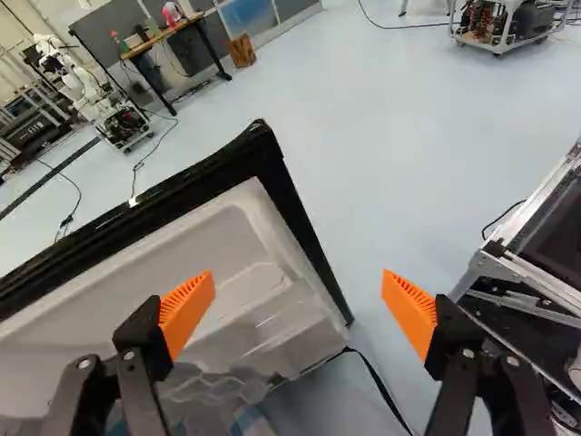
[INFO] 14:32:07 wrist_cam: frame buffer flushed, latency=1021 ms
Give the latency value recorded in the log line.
1021 ms
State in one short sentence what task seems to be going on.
The gripper seems to be reaching toward or working near an open white-lined compartment, but the exact task isn't clear.
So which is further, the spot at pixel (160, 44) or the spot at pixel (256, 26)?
The spot at pixel (256, 26) is deeper.
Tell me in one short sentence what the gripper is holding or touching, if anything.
The gripper's fingers are open and it doesn't appear to be holding anything.
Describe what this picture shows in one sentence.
A gripper with two orange-tipped fingers is in front of an open white-lined compartment with a black edge, in a lab-like room with a pale floor, a wooden-topped table, cables and robotic equipment.
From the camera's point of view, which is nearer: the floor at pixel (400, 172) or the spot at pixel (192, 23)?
The floor at pixel (400, 172) is closest.
